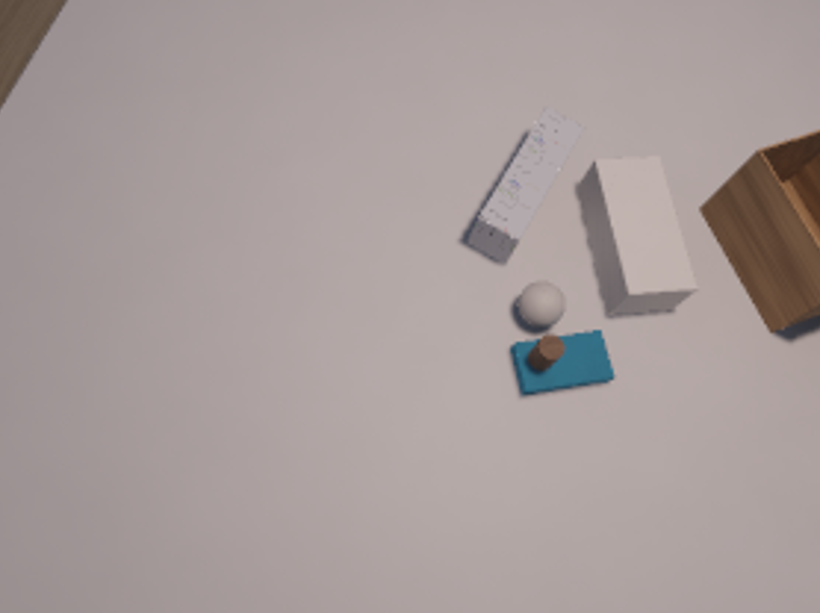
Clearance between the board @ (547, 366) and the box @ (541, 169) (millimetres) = 75
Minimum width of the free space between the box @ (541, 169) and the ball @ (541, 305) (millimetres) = 30
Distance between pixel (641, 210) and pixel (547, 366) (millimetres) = 161
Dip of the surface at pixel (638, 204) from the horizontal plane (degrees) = 0
